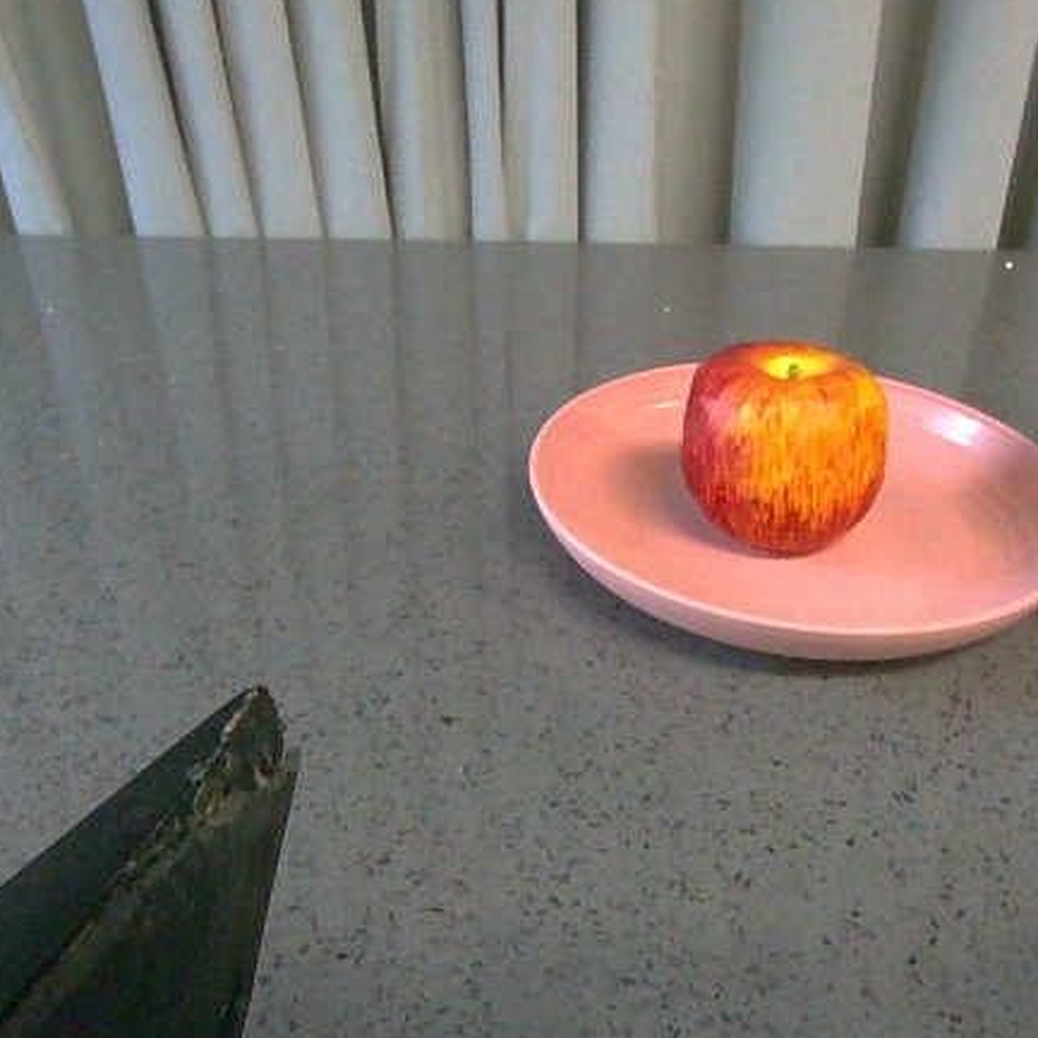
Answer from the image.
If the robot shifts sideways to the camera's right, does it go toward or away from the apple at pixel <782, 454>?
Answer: toward
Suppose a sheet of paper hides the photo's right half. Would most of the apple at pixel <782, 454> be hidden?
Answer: yes
